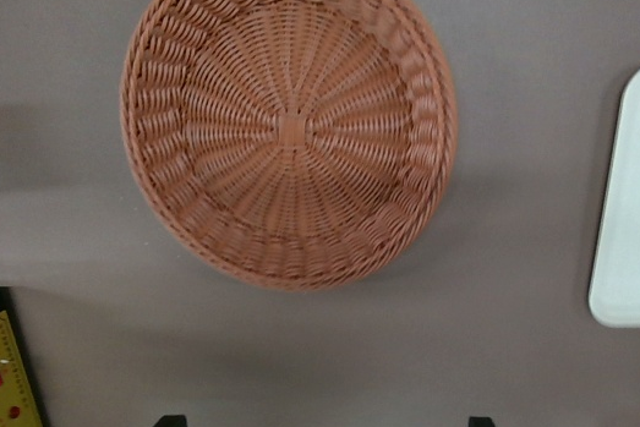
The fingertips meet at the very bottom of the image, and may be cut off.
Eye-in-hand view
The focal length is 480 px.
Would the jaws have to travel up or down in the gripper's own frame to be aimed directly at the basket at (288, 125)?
up
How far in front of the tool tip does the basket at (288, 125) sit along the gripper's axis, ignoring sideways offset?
316 millimeters
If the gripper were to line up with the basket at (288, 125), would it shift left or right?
left
